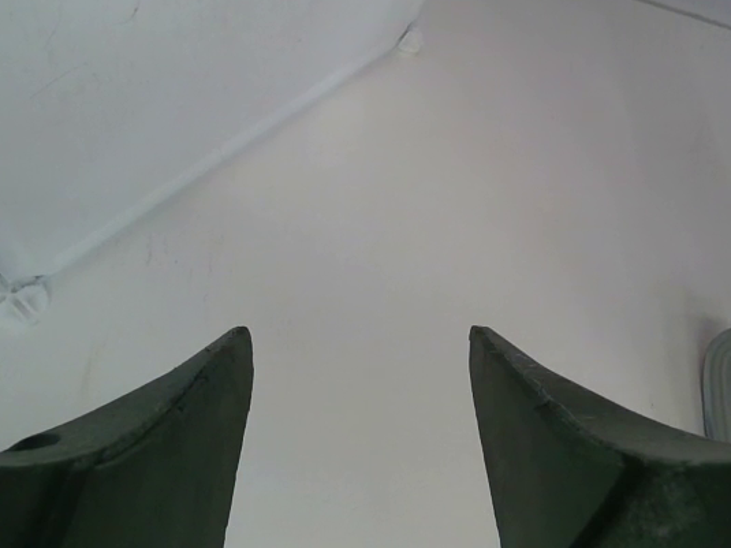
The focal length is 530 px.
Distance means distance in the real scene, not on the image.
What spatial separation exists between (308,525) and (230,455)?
0.231 m

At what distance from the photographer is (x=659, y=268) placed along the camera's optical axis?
0.503 m

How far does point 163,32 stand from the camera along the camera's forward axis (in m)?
0.245

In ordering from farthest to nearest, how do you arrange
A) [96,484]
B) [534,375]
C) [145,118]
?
1. [145,118]
2. [534,375]
3. [96,484]

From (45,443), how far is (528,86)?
566 millimetres

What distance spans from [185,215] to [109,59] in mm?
159

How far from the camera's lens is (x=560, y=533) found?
0.264 feet

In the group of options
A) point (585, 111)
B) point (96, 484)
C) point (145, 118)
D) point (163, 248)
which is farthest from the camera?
point (585, 111)

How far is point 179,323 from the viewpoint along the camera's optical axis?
35.1 centimetres

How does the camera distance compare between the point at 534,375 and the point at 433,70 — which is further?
the point at 433,70

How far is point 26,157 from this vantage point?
0.775ft

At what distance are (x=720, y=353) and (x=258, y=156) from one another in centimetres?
42.7

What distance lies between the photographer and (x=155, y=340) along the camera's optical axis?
0.342 m

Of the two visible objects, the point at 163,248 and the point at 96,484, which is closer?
the point at 96,484

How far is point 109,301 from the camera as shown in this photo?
343 mm

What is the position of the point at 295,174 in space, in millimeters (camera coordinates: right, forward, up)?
(-55, 422, 79)

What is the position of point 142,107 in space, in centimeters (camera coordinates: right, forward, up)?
(-11.5, 27.5, 8.6)

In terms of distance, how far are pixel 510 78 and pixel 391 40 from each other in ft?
0.462

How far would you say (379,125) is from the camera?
0.468 metres

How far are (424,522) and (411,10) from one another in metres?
0.416

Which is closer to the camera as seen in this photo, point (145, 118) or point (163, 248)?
point (145, 118)

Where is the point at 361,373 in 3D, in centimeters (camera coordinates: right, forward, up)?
(-0.3, 37.5, -7.0)

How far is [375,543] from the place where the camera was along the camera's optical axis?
334 mm
